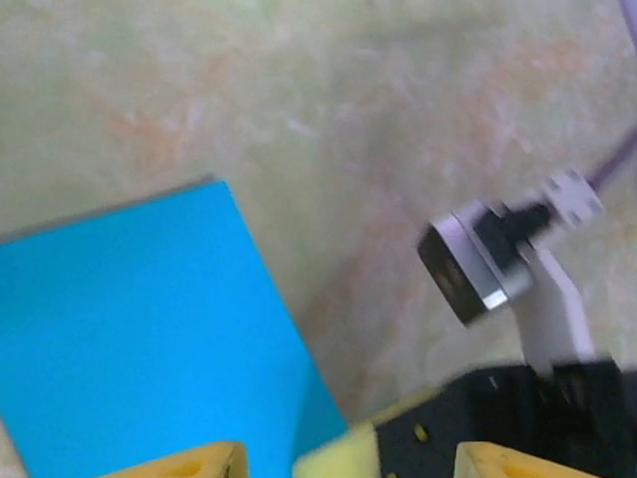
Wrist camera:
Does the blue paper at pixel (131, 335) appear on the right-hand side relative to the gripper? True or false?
false

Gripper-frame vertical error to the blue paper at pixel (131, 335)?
4.5 cm down

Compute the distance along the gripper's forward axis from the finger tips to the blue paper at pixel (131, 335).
8.4 cm

